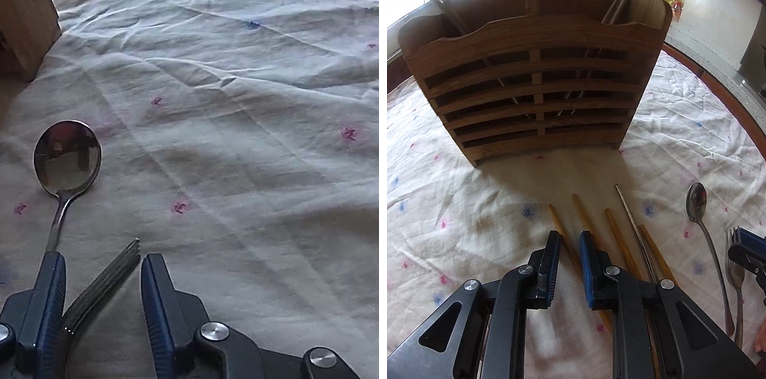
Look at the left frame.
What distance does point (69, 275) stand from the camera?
0.14 m

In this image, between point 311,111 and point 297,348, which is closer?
point 297,348

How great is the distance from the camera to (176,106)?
0.18 m

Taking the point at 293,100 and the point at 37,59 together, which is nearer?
the point at 293,100

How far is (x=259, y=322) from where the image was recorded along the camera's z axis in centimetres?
11.8

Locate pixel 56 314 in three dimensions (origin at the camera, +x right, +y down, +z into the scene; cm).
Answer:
(-3.4, 3.4, 9.0)

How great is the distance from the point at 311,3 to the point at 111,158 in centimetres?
16.3

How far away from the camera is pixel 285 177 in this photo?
0.480 ft

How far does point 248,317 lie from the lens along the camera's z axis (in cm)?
11.9

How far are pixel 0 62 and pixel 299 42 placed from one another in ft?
0.62

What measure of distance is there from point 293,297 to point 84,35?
212 mm

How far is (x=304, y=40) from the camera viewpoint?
0.19 metres

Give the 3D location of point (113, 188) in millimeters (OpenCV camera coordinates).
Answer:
(-33, 0, 158)

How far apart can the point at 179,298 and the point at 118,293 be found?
1.60 inches

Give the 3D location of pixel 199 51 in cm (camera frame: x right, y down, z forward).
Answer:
(0.8, -7.7, 19.9)

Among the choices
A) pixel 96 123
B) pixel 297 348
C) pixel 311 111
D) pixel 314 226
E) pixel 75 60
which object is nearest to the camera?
pixel 297 348

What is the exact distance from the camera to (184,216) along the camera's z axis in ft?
0.48

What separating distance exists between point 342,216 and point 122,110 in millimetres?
118

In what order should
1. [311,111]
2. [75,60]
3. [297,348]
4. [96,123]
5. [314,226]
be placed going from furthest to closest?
[75,60]
[96,123]
[311,111]
[314,226]
[297,348]

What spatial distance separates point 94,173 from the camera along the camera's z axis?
160mm

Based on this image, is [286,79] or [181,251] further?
[286,79]

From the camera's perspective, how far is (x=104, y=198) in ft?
0.51

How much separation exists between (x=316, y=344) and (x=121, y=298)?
72mm
